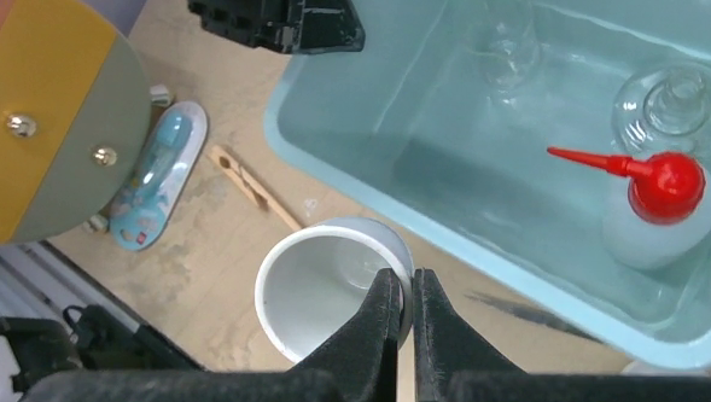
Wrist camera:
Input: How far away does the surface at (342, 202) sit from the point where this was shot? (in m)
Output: It's roughly 0.474m from the lens.
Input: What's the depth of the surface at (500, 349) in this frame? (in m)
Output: It's roughly 0.384m from the lens.
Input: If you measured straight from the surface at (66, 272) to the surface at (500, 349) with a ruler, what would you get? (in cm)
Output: About 48.0cm.
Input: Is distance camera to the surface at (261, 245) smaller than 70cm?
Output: Yes.
